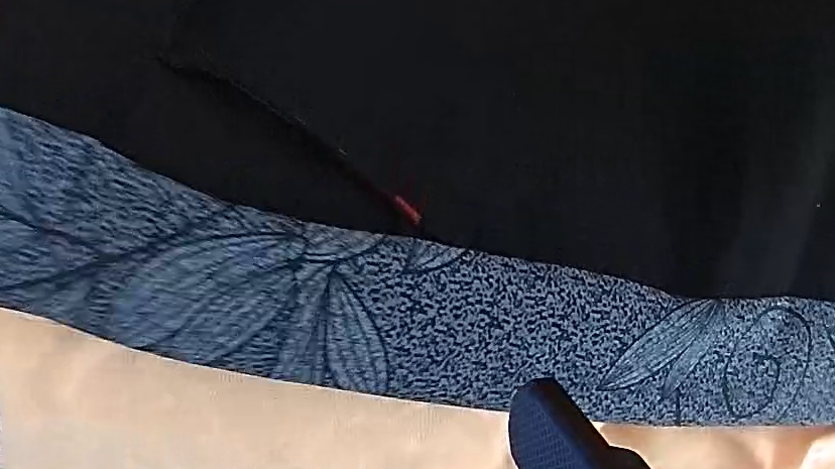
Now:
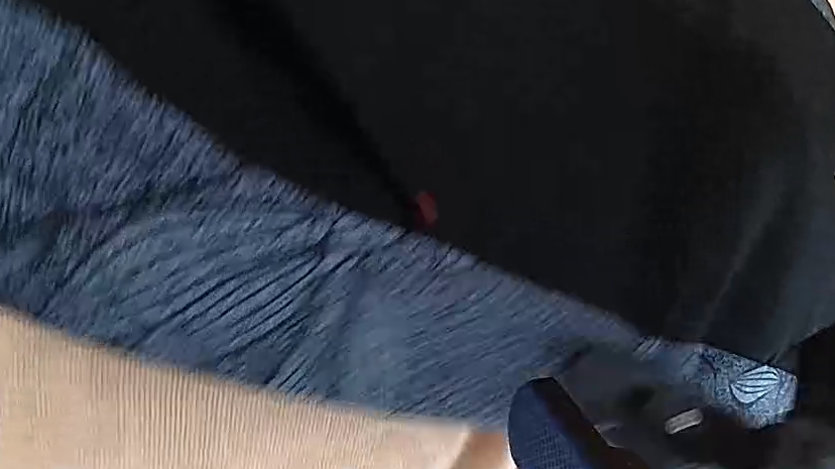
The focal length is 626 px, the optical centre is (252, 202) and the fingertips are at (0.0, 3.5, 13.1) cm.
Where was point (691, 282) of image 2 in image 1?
[751, 232]
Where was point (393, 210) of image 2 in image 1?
[379, 218]
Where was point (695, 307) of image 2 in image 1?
[763, 257]
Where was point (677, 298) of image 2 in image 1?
[732, 252]
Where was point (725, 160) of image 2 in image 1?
[778, 94]
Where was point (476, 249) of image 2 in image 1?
[464, 240]
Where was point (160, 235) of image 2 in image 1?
[173, 265]
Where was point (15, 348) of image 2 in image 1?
[106, 360]
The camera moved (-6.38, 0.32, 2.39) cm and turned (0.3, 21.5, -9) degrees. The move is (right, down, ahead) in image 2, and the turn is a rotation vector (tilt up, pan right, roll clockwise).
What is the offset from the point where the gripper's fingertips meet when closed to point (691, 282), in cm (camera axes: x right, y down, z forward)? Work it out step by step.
Match in image 1: (751, 232)
Lens distortion: noticeable, but triangulation still works here
With the camera's turn undone = (751, 232) rotated by (-0.3, -21.5, 9) degrees = (436, 277)
Parallax in x = 436 - 691 = -255 px
Pixels from centre = 436 - 252 = 184 px
Depth = (focal length · move right - pixels from centre · move ahead) / parallax = (626 · (-6.38) - 184 · 2.39) / (-255) = (-3993.88 - 439.76) / (-255) = -4433.64 / (-255) = 17.4 cm
Right of the camera ≈ 15.0 cm
Down from the camera ≈ 2.8 cm
From the fingertips = (right, down, depth) - fingertips = (15.0, 2.8, 17.4) - (0.0, 3.5, 13.1) = (15.0, -0.7, 4.3) cm
Between the fingers? no
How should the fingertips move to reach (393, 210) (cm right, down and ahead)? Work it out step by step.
Match in image 1: (379, 218)
Lens distortion: small
With the camera's turn undone = (379, 218) rotated by (-0.3, -21.5, 9) degrees = (138, 222)
Parallax in x = 138 - 393 = -255 px
Pixels from centre = 138 - 252 = -114 px
Depth = (focal length · move right - pixels from centre · move ahead) / parallax = (626 · (-6.38) - (-114) · 2.39) / (-255) = (-3993.88 - (-272.46)) / (-255) = -3721.42 / (-255) = 14.6 cm
Right of the camera = (x - centre x) · depth / focal length = (393 - 252) · 14.6 / 626 = 3.3 cm
Down from the camera = (y - centre y) · depth / focal length = (210 - 202) · 14.6 / 626 = 0.2 cm
From the fingertips = (right, down, depth) - fingertips = (3.3, 0.2, 14.6) - (0.0, 3.5, 13.1) = (3.3, -3.3, 1.5) cm
Between the fingers? no
